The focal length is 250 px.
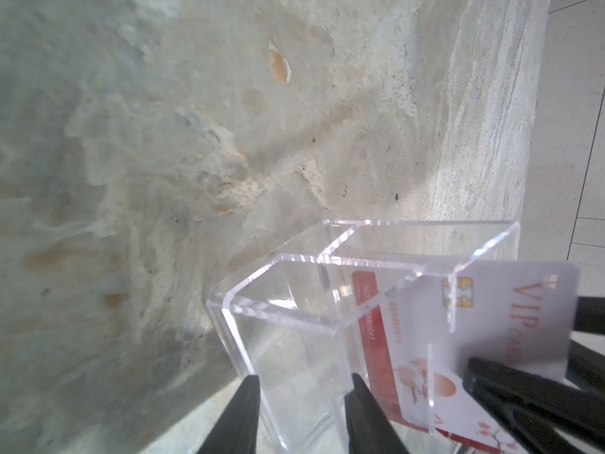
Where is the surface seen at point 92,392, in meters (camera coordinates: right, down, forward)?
(-0.060, 0.044, 0.069)

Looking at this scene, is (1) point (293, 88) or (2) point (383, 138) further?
(2) point (383, 138)

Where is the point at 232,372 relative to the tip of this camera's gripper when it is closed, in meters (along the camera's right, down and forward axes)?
(-0.026, -0.003, 0.003)

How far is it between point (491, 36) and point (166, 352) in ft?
0.929

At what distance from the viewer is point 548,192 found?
42.4 centimetres

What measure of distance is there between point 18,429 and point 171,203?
0.213 ft

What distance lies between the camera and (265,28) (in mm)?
88

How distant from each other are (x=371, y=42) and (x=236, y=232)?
0.102m

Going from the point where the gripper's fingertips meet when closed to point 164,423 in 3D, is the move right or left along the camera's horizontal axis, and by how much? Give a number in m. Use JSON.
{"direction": "left", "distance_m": 0.045}

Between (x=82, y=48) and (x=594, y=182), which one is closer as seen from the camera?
(x=82, y=48)

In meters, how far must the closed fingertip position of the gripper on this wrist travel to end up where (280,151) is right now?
0.082

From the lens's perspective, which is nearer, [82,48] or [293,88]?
[82,48]

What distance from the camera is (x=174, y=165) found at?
0.249 ft

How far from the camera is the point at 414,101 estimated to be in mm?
149

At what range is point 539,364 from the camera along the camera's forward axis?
9.8cm

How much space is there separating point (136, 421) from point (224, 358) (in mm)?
30

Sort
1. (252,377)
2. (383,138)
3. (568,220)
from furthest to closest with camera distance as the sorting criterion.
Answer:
(568,220)
(383,138)
(252,377)

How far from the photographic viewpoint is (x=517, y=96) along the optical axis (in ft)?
0.862

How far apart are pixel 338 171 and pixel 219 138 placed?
56 millimetres

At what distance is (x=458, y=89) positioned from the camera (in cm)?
18.0

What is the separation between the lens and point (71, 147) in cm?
6.2

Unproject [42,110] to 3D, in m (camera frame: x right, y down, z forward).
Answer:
(-0.059, -0.025, 0.058)

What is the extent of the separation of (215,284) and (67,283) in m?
0.039

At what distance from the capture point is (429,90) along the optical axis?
0.157 metres

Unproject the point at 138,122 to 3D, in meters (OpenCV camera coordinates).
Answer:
(-0.044, -0.026, 0.069)

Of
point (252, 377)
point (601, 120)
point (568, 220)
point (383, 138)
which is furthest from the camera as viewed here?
point (568, 220)

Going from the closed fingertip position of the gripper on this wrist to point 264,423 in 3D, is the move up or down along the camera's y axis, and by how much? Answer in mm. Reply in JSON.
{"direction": "down", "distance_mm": 23}
